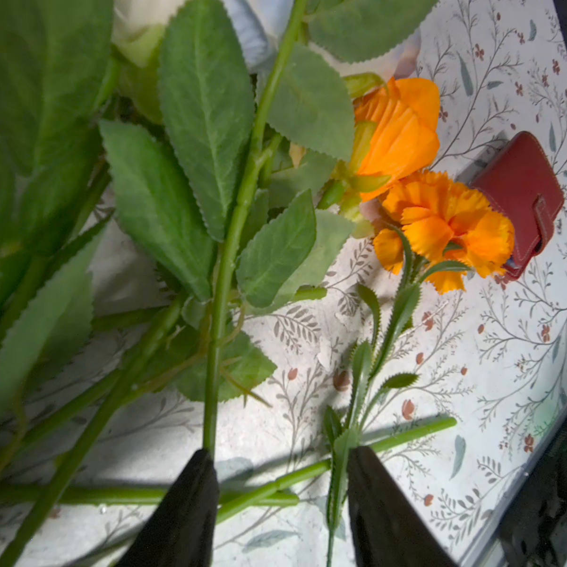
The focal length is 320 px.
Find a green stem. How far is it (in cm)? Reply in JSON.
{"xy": [25, 530], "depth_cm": 8.8}
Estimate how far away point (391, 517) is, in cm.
6.6
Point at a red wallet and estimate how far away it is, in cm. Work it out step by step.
Position in the image: (520, 185)
Edge pixels: (503, 148), (539, 252)
Size in the image = √((539 - 503)² + (252 - 148)²) = 110 px
Actual size ≈ 8.2 cm
Distance = focal length · actual size / size in the image = 320 · 8.2 / 110 = 23.9 cm
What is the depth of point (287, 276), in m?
0.118
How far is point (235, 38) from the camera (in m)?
0.085
